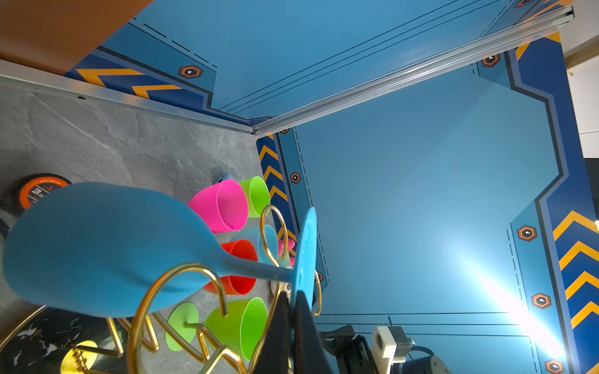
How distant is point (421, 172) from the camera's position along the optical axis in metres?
0.709

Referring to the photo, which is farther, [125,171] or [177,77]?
[177,77]

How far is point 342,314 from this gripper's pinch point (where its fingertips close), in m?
0.900

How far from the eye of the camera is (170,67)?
380 mm

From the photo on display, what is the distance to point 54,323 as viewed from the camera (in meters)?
0.244

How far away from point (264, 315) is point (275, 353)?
37.6cm

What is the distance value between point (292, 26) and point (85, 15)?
281 mm

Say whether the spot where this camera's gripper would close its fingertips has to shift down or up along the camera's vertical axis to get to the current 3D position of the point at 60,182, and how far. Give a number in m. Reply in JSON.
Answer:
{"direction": "up", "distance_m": 0.052}

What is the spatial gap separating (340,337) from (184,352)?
29.8 centimetres

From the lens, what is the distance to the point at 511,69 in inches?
23.91

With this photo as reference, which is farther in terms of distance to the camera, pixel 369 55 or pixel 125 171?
pixel 369 55

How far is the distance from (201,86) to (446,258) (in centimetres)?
87.9

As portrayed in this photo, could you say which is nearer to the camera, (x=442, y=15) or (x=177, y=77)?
(x=177, y=77)

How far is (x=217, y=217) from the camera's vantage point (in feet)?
1.075

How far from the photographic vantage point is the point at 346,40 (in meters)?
0.450

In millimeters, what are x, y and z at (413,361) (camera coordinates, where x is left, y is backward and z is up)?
(-219, -381, -303)

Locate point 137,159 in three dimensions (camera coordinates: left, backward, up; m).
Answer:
(0.289, -0.390, 0.043)

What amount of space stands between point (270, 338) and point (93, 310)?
120 mm

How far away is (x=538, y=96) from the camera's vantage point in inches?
23.32

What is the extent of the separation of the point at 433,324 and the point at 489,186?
47.7cm

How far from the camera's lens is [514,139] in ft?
2.031

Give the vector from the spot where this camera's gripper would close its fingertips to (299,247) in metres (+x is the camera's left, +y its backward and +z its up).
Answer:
(-0.003, -0.010, 0.020)

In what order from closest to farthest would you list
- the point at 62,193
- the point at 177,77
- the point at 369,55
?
the point at 62,193
the point at 177,77
the point at 369,55

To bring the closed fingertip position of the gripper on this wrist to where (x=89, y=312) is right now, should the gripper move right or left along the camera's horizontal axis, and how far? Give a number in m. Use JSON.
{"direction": "left", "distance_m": 0.118}

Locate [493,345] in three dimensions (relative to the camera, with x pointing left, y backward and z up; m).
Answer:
(-0.651, -0.681, -0.492)

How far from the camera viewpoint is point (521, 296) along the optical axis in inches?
25.42

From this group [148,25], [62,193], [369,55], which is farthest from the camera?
[369,55]
